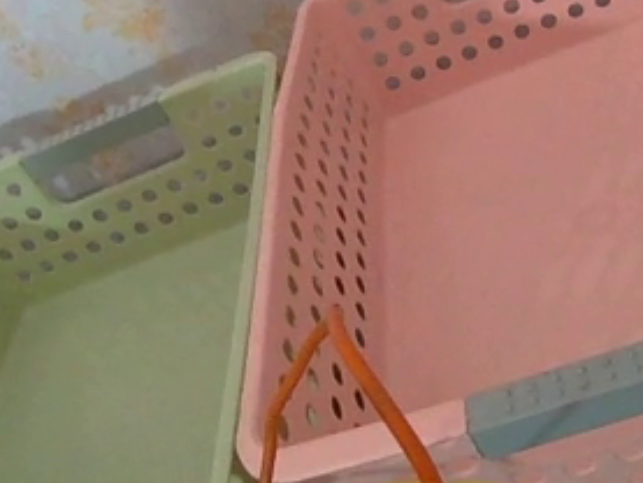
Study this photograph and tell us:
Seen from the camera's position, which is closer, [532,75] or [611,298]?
[611,298]

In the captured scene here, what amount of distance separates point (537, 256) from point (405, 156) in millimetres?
117

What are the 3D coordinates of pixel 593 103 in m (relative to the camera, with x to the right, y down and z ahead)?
(0.129, -0.065, 0.416)

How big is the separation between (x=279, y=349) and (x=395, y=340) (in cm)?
9.4

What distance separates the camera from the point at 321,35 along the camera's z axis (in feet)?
1.484

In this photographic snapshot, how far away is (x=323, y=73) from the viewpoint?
0.438 meters

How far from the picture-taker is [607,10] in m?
0.441

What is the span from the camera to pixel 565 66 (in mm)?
446

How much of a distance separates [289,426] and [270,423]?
0.027m

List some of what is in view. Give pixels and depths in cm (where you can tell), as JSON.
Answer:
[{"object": "pink basket", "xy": [623, 193], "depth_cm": 36.3}, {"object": "green basket", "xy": [89, 402], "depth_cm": 43.7}, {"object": "orange-red wire", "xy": [381, 405]}]

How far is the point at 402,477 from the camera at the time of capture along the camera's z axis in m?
0.242

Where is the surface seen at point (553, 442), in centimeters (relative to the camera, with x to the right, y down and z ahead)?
(5.6, 4.9, 21.8)

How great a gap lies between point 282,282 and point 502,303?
97 millimetres

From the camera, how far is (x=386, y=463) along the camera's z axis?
0.757 feet

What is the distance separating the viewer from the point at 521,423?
214 mm

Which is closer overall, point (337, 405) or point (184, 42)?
point (337, 405)

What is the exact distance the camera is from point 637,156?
1.232 ft
